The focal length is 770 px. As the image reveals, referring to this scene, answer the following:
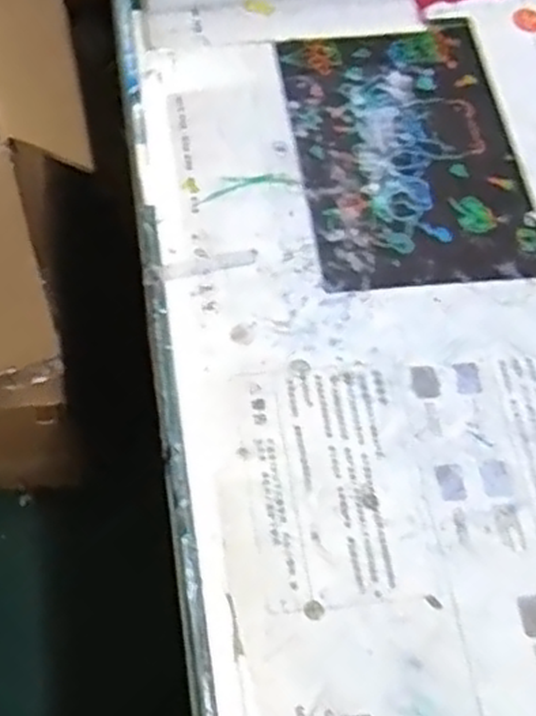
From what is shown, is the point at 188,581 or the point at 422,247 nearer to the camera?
the point at 188,581

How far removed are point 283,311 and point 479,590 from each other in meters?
0.185

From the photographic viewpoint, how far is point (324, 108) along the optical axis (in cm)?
53.8

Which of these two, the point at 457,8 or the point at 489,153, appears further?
the point at 457,8

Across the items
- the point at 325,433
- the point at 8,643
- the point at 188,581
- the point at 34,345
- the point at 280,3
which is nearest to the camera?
the point at 188,581

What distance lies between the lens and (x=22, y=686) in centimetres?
107.6

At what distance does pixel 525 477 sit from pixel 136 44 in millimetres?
373

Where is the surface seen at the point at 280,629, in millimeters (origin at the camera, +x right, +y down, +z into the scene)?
(5, 138, 395)

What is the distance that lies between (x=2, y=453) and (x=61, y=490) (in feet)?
0.614

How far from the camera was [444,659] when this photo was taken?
40.1cm

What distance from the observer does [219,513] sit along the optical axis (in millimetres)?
413

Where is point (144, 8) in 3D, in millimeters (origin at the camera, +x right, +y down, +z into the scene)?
(-88, -245, 546)

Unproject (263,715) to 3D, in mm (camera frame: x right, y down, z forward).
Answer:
(-3, 174, 376)

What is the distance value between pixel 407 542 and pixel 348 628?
0.056m

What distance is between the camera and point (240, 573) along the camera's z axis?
0.402 meters

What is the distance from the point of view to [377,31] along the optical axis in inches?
22.66

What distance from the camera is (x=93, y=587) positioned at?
113.6 centimetres

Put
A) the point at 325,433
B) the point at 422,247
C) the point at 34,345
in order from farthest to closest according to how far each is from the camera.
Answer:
the point at 34,345 → the point at 422,247 → the point at 325,433

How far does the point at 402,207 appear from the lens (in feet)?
1.689

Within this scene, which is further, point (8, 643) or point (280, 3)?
point (8, 643)

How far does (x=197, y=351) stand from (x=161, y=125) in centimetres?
16.3

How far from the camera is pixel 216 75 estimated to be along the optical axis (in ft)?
1.770

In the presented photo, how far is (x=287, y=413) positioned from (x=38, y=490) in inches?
31.57
